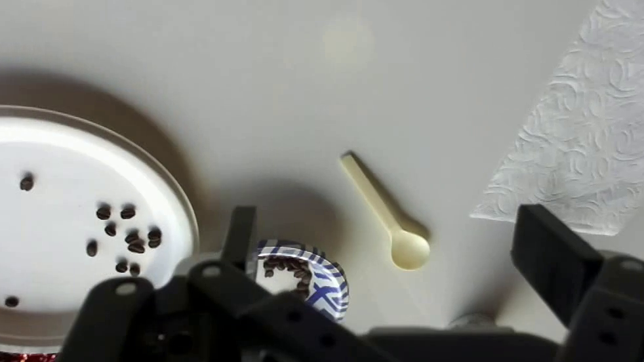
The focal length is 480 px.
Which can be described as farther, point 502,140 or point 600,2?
point 502,140

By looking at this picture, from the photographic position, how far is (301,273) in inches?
16.16

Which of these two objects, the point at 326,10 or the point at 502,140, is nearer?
the point at 326,10

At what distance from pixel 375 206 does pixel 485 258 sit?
14.5cm

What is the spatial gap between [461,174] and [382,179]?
2.73 inches

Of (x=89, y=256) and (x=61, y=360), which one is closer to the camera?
(x=61, y=360)

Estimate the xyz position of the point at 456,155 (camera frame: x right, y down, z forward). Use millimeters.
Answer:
(108, -21, 392)

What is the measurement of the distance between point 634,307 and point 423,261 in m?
0.364

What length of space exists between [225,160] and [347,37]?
0.402ft

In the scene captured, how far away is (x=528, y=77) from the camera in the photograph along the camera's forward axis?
366 mm

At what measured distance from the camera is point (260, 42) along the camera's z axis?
302 millimetres

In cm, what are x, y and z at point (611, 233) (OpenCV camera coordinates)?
(28.5, 5.1, 49.3)

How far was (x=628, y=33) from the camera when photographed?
1.196ft

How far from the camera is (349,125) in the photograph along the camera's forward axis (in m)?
0.353

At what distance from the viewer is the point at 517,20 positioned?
33.6 cm

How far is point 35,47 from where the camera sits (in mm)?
271

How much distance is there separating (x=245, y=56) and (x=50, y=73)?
11.9 centimetres

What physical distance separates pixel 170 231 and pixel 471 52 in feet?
0.824

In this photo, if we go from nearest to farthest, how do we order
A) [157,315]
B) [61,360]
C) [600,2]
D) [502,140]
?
[61,360] → [157,315] → [600,2] → [502,140]

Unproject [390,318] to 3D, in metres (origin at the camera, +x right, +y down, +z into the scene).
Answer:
(0.069, 0.140, 0.498)

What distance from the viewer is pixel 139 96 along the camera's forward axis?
0.303 m

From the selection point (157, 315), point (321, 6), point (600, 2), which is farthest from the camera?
point (600, 2)

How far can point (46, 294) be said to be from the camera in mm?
368
